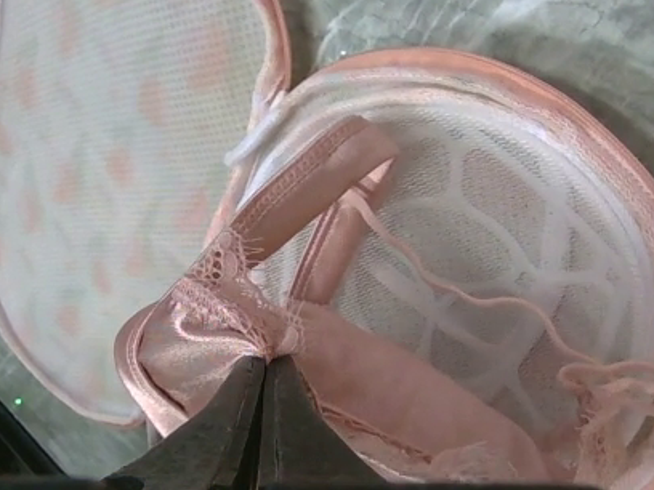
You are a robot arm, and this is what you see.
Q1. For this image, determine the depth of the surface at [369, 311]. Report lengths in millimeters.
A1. About 255 millimeters from the camera.

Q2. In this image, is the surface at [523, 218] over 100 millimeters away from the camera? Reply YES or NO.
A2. YES

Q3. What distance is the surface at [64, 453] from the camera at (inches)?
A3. It's about 17.2 inches away.

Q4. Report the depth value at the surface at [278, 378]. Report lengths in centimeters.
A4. That's 12.1 centimeters.

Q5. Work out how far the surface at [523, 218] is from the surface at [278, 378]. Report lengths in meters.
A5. It comes to 0.116 meters.

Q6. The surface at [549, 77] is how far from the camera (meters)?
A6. Its depth is about 0.196 meters.

